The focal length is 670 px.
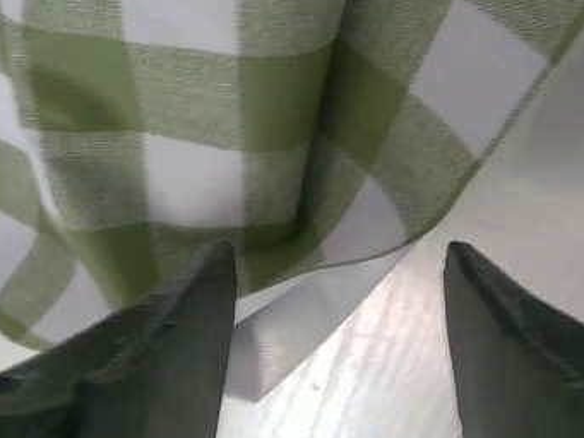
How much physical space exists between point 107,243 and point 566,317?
0.376ft

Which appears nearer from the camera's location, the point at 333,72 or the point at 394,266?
the point at 333,72

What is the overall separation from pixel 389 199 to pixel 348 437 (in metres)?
0.10

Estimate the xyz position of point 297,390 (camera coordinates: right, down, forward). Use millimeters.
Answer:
(2, 57, 226)

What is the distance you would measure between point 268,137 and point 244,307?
4.5 cm

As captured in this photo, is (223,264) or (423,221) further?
(423,221)

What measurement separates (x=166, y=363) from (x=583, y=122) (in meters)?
0.10

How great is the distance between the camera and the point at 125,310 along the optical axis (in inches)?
4.14

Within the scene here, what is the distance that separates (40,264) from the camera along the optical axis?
0.21 m

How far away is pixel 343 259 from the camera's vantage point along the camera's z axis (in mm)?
170

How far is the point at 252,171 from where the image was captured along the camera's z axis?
16.2 cm

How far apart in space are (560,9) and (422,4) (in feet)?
0.10

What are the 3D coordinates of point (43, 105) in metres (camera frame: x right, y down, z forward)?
(-0.057, -0.026, 0.158)

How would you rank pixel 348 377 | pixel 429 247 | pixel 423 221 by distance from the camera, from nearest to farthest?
pixel 423 221 < pixel 429 247 < pixel 348 377

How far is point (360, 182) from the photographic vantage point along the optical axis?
0.543 feet

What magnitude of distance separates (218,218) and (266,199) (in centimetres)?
1.3

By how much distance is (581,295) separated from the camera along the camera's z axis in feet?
0.53

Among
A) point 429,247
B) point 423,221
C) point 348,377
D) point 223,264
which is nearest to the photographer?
point 223,264

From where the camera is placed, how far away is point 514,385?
87 millimetres

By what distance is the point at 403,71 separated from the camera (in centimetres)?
14.7

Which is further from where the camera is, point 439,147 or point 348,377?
point 348,377

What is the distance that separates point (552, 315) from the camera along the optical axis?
0.10 m

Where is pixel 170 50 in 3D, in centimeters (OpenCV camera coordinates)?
(-2.6, -3.6, 14.3)
